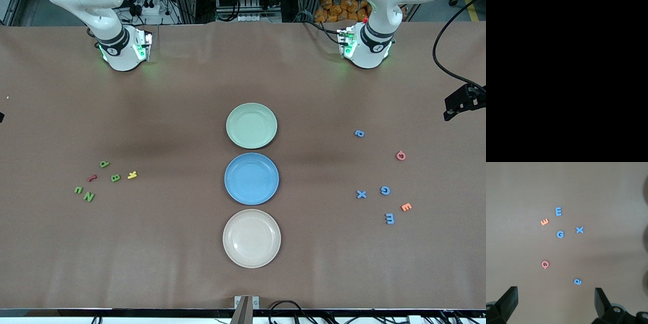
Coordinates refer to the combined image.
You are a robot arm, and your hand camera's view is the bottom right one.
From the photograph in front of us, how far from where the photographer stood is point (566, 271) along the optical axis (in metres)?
0.623

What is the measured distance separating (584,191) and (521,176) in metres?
0.287

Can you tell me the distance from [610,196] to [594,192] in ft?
0.232

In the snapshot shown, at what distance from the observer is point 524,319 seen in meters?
0.652

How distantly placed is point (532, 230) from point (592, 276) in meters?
0.360

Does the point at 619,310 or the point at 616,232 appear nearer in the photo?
the point at 619,310

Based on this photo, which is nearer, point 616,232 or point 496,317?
point 496,317

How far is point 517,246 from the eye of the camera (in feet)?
2.007

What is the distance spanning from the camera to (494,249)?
24.16 inches

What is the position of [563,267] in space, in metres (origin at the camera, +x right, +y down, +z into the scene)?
(-0.015, 0.118, 0.622)

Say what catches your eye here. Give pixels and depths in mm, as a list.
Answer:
- blue group [560,234]: 602 mm

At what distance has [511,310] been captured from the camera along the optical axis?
0.133 metres

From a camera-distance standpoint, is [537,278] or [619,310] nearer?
[619,310]

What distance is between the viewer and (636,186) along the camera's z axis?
58.0cm

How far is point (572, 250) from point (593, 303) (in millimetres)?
285

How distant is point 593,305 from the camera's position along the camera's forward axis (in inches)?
25.22

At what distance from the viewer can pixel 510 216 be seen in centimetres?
59.6

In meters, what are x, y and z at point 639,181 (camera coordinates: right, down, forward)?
(0.319, -0.270, 0.578)
